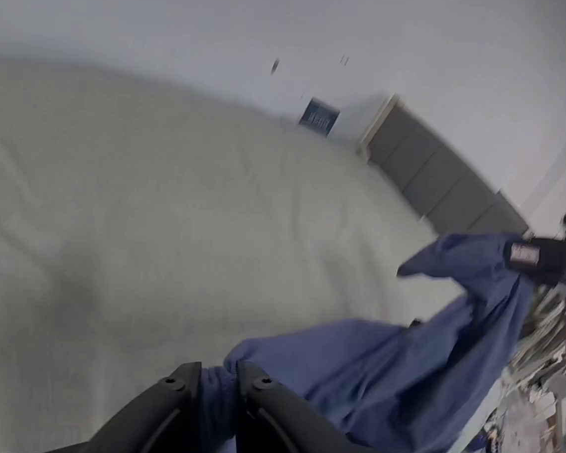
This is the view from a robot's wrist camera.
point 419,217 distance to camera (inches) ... 42
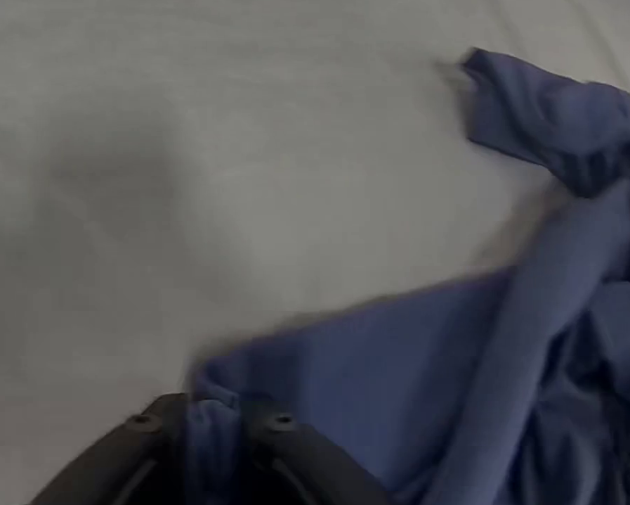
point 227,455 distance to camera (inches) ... 4
